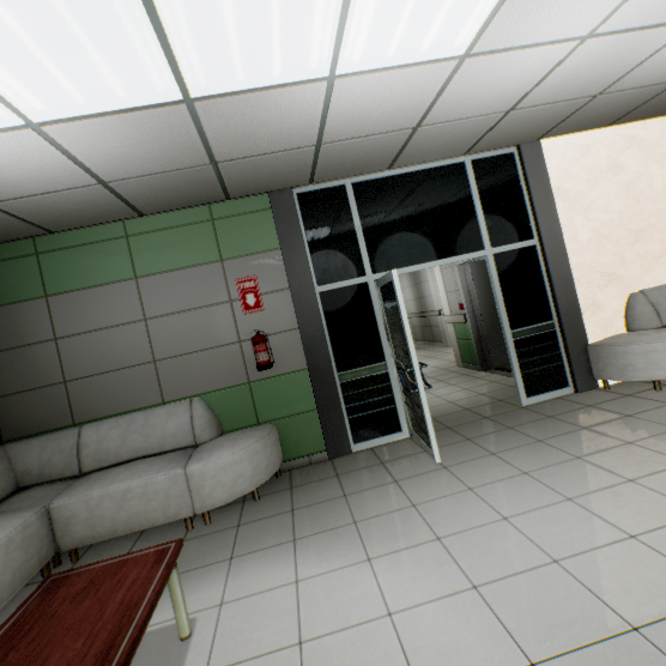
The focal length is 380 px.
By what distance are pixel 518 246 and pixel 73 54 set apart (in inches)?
192

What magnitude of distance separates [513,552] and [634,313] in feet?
13.3

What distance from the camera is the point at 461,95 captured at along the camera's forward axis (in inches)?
129

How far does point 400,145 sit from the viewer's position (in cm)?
406

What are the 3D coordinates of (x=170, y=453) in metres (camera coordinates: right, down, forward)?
(-1.73, 1.27, 4.09)

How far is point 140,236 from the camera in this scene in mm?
4370

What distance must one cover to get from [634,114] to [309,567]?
20.5ft

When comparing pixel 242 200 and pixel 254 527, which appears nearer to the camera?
pixel 254 527

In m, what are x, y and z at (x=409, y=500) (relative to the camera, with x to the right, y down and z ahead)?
(0.64, 1.40, 3.34)

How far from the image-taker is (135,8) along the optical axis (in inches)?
67.6

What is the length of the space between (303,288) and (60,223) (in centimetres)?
273

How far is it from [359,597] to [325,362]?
2.61 meters

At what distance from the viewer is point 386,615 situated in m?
2.19

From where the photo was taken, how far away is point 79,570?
2283 millimetres

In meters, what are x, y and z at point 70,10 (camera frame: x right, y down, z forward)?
(-1.21, -1.48, 1.64)

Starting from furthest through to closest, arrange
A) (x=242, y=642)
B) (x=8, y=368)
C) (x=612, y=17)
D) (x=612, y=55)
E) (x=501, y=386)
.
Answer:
(x=501, y=386)
(x=8, y=368)
(x=612, y=55)
(x=612, y=17)
(x=242, y=642)

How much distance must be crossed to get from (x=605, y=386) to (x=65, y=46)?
6.08 metres

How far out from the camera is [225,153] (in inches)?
131

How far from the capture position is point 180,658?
2192 millimetres

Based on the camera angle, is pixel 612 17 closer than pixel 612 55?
Yes

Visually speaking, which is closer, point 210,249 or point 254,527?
point 254,527

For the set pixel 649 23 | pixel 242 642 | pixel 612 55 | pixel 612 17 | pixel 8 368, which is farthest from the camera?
pixel 8 368

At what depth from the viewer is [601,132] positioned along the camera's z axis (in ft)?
16.7
